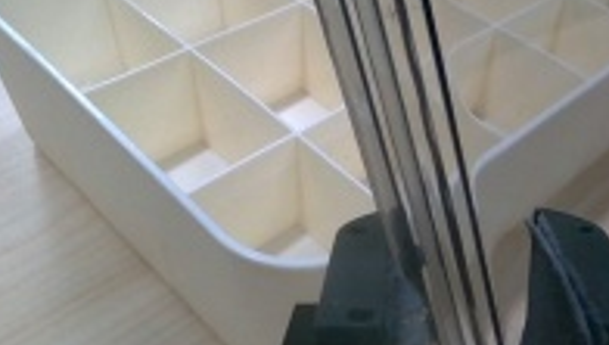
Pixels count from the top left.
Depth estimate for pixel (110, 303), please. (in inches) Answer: Close to 9.8 inches.
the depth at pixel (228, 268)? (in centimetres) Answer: Looks like 18.3 centimetres.
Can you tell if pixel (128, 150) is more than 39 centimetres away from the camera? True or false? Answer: false
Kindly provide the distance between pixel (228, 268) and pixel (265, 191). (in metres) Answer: About 0.064 metres apart.
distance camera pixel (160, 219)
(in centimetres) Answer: Somewhere near 20.9 centimetres.
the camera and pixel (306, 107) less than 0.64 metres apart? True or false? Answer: true
